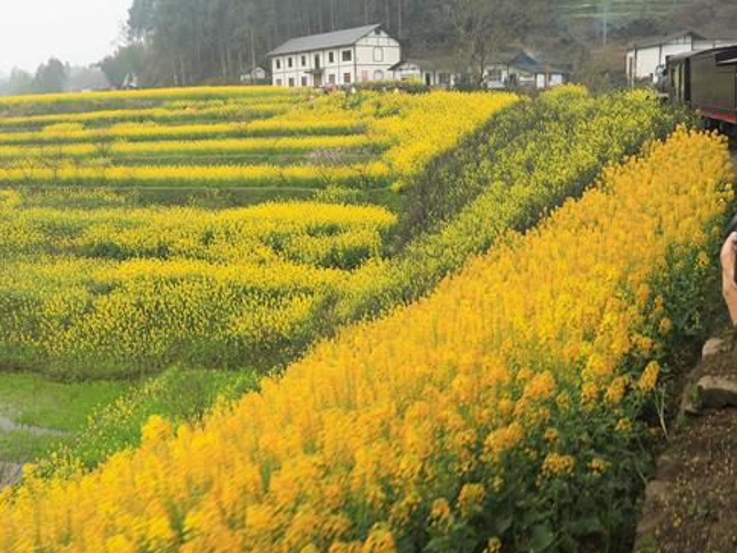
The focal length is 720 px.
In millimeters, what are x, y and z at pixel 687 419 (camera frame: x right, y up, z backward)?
(2095, -942, -4879)

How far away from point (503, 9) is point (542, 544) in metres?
44.4

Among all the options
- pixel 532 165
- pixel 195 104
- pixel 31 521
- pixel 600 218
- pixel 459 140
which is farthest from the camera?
pixel 195 104

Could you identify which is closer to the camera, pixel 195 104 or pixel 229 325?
pixel 229 325

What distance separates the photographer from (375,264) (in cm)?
1472

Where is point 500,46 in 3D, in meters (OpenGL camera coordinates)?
(9.10, 16.01, -50.74)

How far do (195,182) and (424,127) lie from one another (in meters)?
7.83

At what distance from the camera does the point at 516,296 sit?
505 cm

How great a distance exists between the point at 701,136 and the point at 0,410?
11.8 metres

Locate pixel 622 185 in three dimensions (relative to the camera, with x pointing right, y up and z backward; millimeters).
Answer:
(2976, 1080, -8679)

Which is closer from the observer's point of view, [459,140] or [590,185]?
[590,185]

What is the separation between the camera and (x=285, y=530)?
9.41 ft

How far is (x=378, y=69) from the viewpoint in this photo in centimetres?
4789

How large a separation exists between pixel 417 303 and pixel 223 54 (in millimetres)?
55493

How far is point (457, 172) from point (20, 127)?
28.1 meters

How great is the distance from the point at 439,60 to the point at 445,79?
19.7 ft

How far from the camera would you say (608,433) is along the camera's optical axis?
4.23 m

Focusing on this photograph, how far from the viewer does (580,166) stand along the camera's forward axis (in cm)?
1194

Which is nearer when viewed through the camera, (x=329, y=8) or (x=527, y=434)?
(x=527, y=434)

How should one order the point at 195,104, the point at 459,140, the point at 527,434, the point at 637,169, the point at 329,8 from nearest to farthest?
1. the point at 527,434
2. the point at 637,169
3. the point at 459,140
4. the point at 195,104
5. the point at 329,8

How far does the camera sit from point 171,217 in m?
19.4

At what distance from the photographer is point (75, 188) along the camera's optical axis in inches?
957

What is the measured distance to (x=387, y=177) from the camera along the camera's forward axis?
65.5ft
